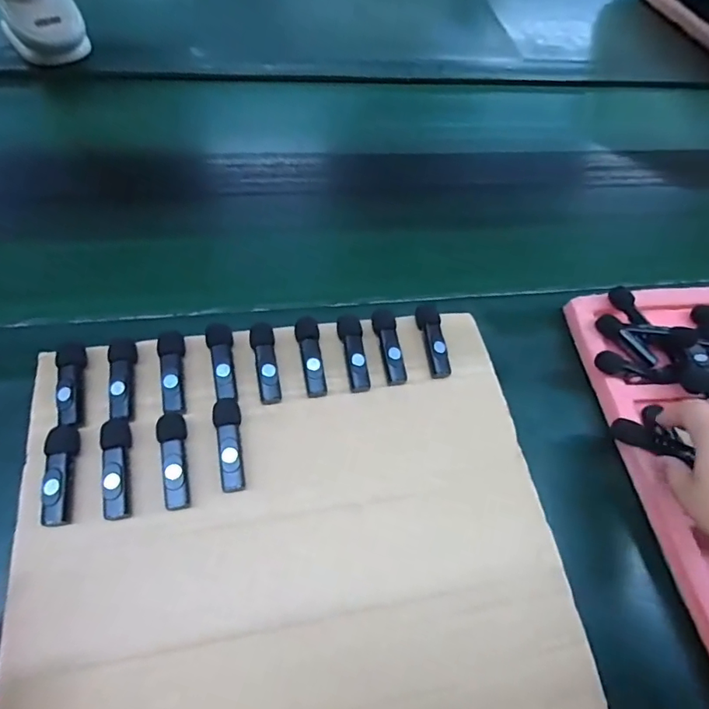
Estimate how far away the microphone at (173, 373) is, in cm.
36.3
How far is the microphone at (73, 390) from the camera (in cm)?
35.1
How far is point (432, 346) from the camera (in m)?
0.40
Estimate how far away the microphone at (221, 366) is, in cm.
37.3
